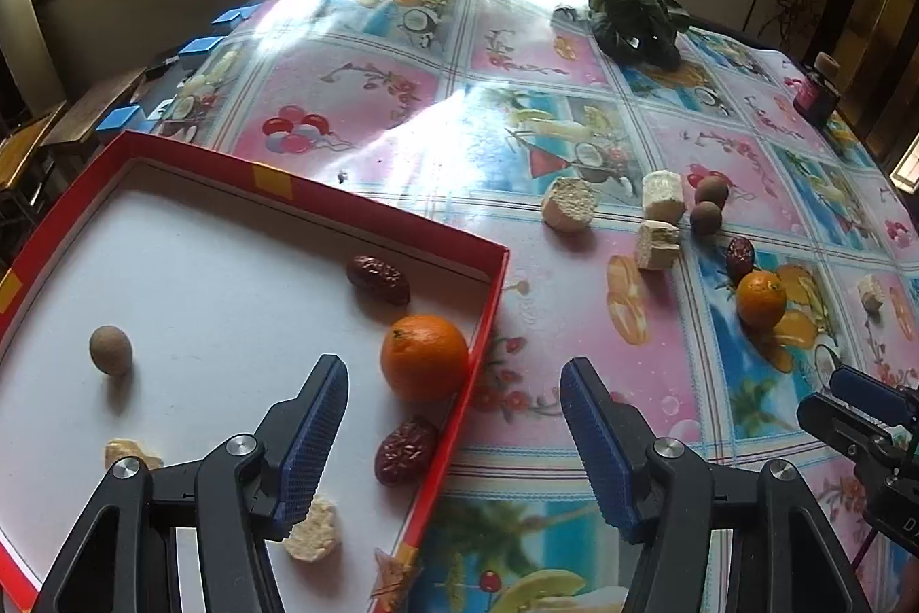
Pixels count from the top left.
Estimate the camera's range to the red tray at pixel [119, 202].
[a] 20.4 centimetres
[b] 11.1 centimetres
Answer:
[a]
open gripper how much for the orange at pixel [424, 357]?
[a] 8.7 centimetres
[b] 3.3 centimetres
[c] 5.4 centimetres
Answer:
[b]
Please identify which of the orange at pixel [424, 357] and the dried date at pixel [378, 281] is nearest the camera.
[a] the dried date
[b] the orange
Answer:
[b]
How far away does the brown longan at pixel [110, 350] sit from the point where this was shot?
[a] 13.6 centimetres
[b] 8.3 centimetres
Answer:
[a]
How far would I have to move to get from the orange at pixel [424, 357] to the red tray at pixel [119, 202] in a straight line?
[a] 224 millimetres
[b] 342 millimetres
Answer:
[a]
